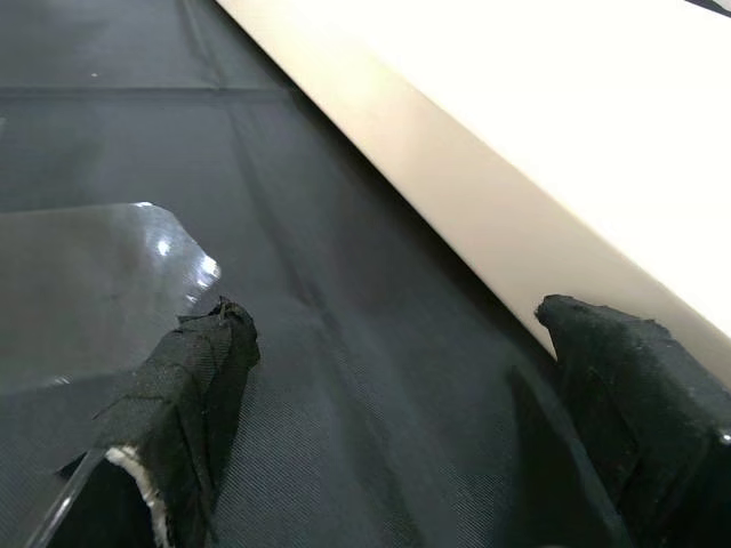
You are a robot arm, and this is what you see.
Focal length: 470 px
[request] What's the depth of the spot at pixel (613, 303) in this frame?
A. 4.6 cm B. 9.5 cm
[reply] B
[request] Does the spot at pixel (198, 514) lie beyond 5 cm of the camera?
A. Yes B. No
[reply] A
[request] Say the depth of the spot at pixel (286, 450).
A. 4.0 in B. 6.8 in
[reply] A
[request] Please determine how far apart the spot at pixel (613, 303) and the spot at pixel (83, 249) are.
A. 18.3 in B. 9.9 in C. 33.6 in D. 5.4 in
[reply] D
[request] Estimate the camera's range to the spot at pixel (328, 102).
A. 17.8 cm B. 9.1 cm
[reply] A
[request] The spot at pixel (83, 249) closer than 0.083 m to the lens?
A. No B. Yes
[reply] A
